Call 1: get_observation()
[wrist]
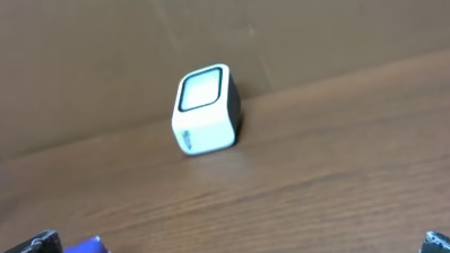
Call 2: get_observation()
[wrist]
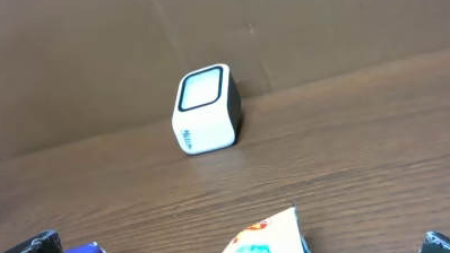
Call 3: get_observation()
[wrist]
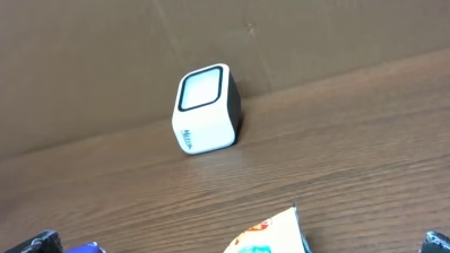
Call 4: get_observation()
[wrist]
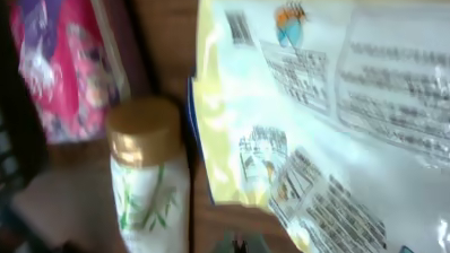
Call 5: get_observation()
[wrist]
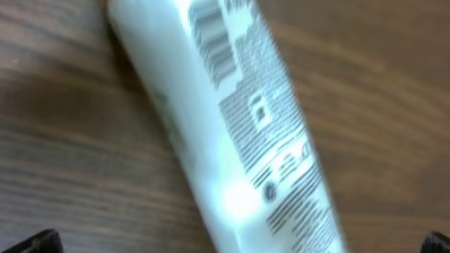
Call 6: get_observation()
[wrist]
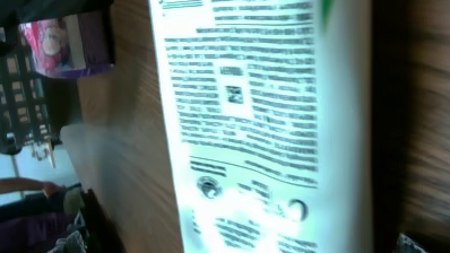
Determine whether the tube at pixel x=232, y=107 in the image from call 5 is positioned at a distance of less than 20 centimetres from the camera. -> Yes.
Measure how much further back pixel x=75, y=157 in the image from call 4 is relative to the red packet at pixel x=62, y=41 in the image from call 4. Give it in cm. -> Approx. 20.6 centimetres.
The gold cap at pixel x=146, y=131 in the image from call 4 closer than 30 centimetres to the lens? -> Yes.
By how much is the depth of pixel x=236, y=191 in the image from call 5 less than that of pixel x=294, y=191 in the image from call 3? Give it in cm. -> 26.6 centimetres.
